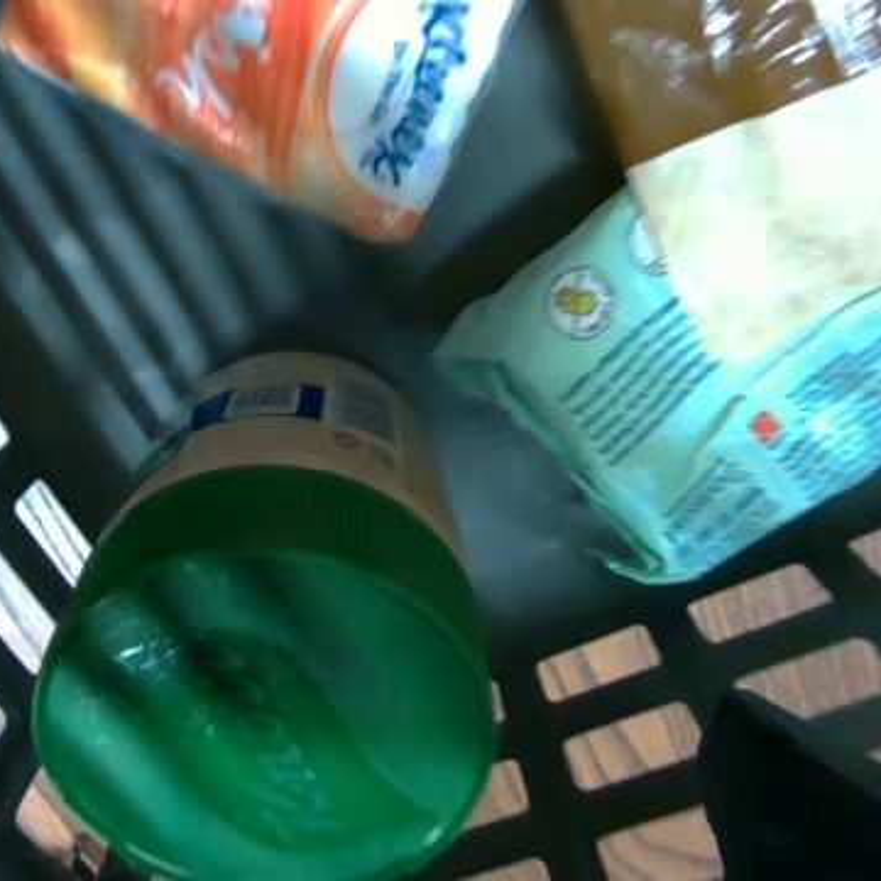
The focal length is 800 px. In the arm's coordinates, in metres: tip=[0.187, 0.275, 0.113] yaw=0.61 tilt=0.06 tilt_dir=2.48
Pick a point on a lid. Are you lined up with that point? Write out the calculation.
Lid: at (263, 713)
Where the gripper would land: (330, 709)
Gap right in the image ≈ -0.008 m
Gap up in the image ≈ -0.001 m
Image right, in the arm's axes = (cos(yaw), sin(yaw)) = (cos(0.61), sin(0.61)) = (0.820, 0.573)
Image up, in the arm's axes = (-sin(yaw), cos(yaw)) = (-0.573, 0.820)
Move = gap right · image right + gap up · image up = -0.008 · (0.820, 0.573) + (-0.001) · (-0.573, 0.820) = (-0.006, -0.005) m
Target = tip + move = (0.187, 0.275) + (-0.006, -0.005) = (0.181, 0.270) m
Length of the move = √((-0.006)² + (-0.005)²) = 0.008 m
Lined up (within 0.02 m)? 0.008 < 0.02, so yes
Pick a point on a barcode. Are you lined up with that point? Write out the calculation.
Barcode: at (365, 412)
Where the gripper would land: (330, 709)
Gap right in the image ≈ 0.004 m
Gap up in the image ≈ 0.020 m
Image right, in the arm's axes = (cos(yaw), sin(yaw)) = (cos(0.61), sin(0.61)) = (0.820, 0.573)
Image up, in the arm's axes = (-sin(yaw), cos(yaw)) = (-0.573, 0.820)
Move = gap right · image right + gap up · image up = 0.004 · (0.820, 0.573) + 0.020 · (-0.573, 0.820) = (-0.008, 0.019) m
Target = tip + move = (0.187, 0.275) + (-0.008, 0.019) = (0.179, 0.294) m
Length of the move = √((-0.008)² + 0.019²) = 0.021 m
Lined up (within 0.02 m)? 0.021 ≥ 0.02, so no
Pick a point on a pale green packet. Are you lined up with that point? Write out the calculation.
Pale green packet: at (708, 444)
Where the gripper would land: (330, 709)
Gap right in the image ≈ 0.070 m
Gap up in the image ≈ 0.011 m
Image right, in the arm's axes = (cos(yaw), sin(yaw)) = (cos(0.61), sin(0.61)) = (0.820, 0.573)
Image up, in the arm's axes = (-sin(yaw), cos(yaw)) = (-0.573, 0.820)
Move = gap right · image right + gap up · image up = 0.070 · (0.820, 0.573) + 0.011 · (-0.573, 0.820) = (0.051, 0.049) m
Target = tip + move = (0.187, 0.275) + (0.051, 0.049) = (0.238, 0.324) m
Length of the move = √(0.051² + 0.049²) = 0.071 m
Lined up (within 0.02 m)? 0.071 ≥ 0.02, so no
